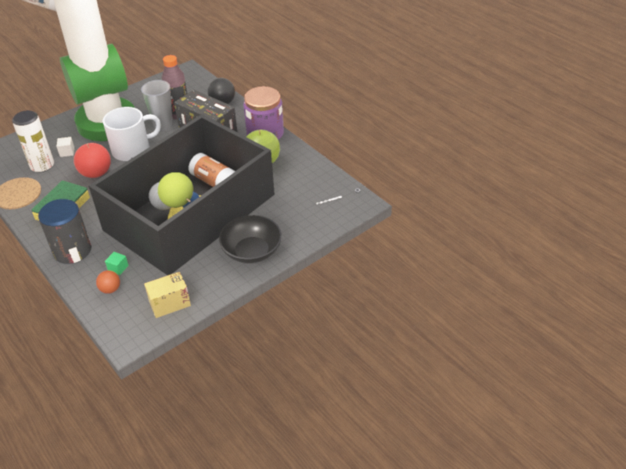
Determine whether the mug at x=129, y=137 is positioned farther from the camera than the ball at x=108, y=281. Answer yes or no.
yes
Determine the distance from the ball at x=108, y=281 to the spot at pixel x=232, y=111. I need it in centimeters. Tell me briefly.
53 centimeters
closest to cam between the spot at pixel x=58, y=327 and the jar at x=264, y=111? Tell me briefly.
the jar at x=264, y=111
